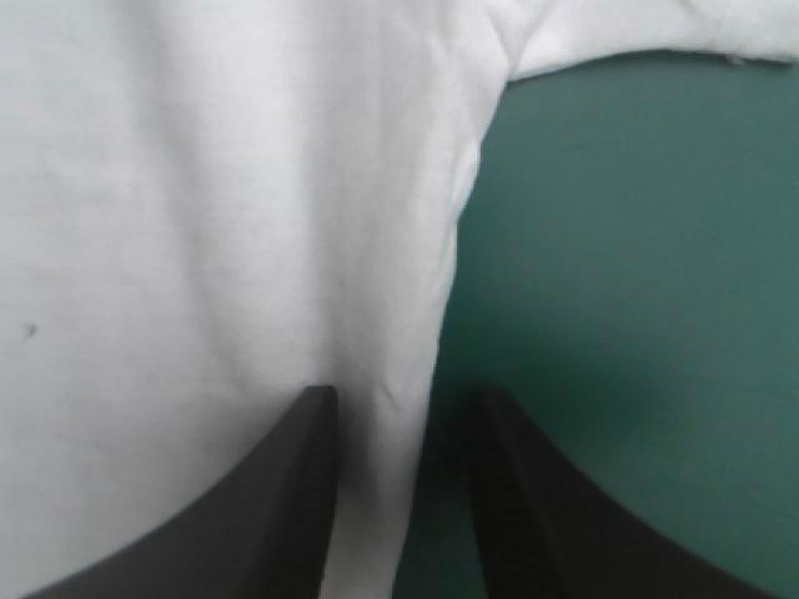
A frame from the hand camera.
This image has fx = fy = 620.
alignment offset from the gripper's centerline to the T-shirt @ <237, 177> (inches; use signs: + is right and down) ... [-1.2, -1.9]
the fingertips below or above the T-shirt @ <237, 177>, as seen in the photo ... below
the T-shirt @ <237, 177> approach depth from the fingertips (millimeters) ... 10
